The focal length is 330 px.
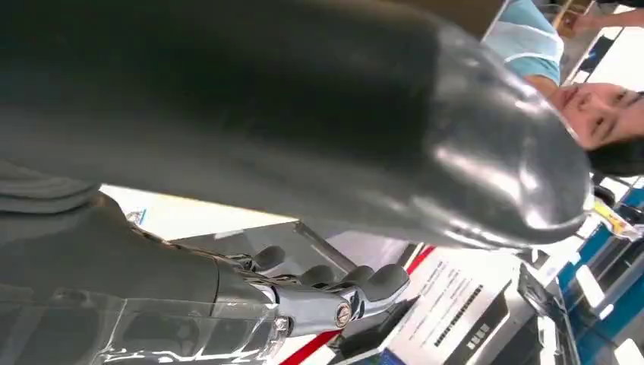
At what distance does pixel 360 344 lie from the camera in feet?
4.188

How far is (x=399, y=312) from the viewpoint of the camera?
1.352 metres

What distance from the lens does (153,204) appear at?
399 millimetres
